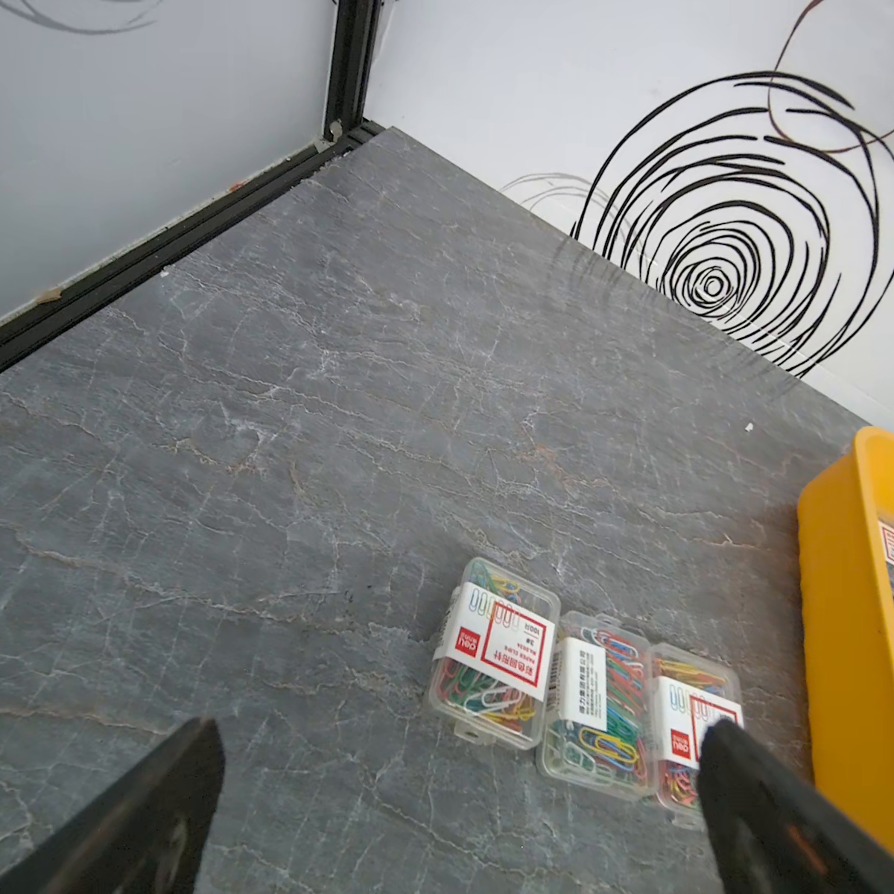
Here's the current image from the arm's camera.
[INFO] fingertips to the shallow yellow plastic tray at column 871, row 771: right 19.3 cm / down 14.3 cm / forward 8.4 cm
